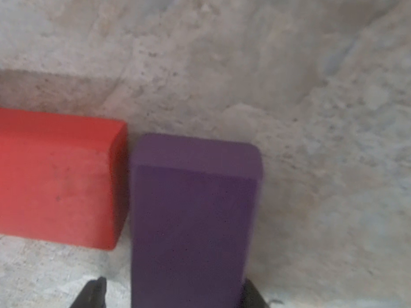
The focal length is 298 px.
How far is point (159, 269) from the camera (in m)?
0.08
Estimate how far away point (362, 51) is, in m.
0.07
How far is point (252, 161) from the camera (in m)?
0.07
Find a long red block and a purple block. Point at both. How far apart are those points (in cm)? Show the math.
Long red block: pixel (3, 172), depth ≈ 7.4 cm
Purple block: pixel (191, 232), depth ≈ 7.2 cm
Gap in the image plane ≈ 4.9 cm
Depth gap = 7.4 - 7.2 = 0.2 cm
Straight-line distance = √(gap in the image plane² + depth gap²) = √(4.9² + 0.2²) = 4.9 cm
